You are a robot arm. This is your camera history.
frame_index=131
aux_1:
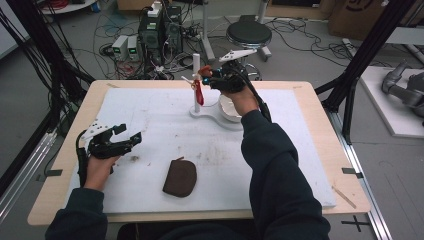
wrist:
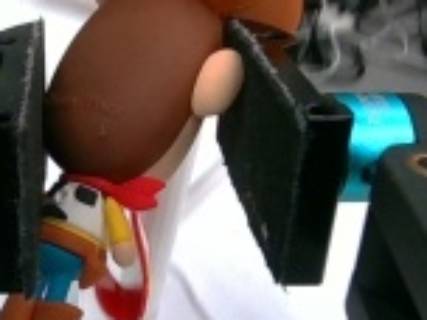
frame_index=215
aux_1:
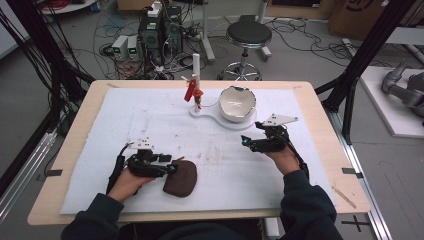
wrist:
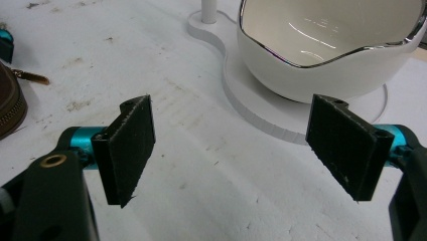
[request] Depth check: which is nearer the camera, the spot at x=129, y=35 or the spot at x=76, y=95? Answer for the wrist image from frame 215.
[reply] spot at x=76, y=95
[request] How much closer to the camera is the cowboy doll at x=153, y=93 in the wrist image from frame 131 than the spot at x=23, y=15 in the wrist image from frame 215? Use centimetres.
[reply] 21.2
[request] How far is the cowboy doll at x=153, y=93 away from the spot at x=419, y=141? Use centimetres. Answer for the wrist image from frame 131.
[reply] 4.1
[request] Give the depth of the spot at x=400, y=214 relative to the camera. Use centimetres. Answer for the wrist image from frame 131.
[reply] 7.5
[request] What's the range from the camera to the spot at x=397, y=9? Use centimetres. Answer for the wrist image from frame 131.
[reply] 160.4
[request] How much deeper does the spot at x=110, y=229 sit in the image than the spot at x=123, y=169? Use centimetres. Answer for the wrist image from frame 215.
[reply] 7.0
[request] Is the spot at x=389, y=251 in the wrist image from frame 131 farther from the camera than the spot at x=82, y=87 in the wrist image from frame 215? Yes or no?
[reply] no
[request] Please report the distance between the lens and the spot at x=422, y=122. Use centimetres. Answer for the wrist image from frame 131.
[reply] 9.3
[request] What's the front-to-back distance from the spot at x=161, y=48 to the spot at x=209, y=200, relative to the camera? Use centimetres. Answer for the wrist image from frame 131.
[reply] 25.5
